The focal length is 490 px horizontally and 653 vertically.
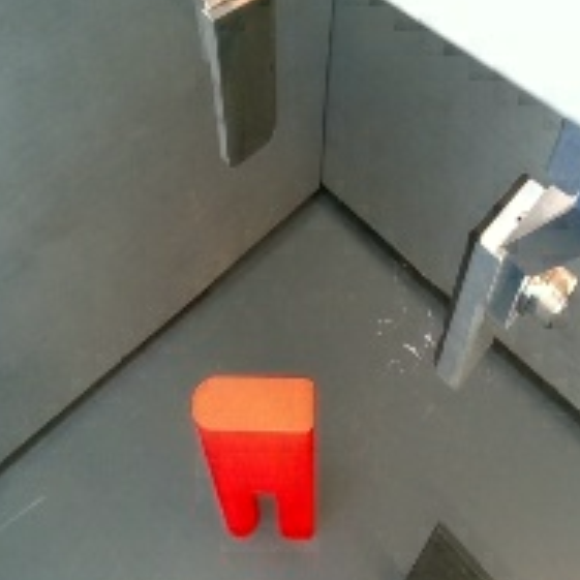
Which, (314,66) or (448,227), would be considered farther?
(314,66)

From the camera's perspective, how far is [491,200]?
0.337 meters

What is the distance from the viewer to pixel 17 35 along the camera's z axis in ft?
1.012

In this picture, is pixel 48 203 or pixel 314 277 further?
pixel 314 277

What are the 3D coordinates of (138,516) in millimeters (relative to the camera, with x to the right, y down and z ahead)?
(-91, 102, 288)

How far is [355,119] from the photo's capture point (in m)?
0.400

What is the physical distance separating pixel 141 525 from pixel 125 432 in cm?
5.1

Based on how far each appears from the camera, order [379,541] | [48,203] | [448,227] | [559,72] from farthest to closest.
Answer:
[448,227], [48,203], [379,541], [559,72]

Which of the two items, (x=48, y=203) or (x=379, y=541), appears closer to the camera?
(x=379, y=541)

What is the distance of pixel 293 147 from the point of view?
15.74 inches

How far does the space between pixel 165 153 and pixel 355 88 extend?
0.158 m

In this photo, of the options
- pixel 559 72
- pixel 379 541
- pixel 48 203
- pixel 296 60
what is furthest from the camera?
pixel 296 60

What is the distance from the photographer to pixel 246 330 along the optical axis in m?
0.354

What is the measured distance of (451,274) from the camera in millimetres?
349

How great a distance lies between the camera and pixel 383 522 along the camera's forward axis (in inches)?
11.03

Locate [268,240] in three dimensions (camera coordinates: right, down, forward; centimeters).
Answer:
(-1.7, -3.0, 39.7)

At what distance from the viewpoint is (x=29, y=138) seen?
1.016 ft

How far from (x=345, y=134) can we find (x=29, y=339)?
259 millimetres

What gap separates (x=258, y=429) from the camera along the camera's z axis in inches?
7.94

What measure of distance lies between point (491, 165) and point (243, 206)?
18.2 cm

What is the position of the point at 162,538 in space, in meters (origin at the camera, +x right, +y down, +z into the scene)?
(-0.075, 0.109, 0.281)

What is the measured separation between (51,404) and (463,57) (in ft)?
1.102

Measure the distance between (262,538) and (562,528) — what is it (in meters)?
0.178
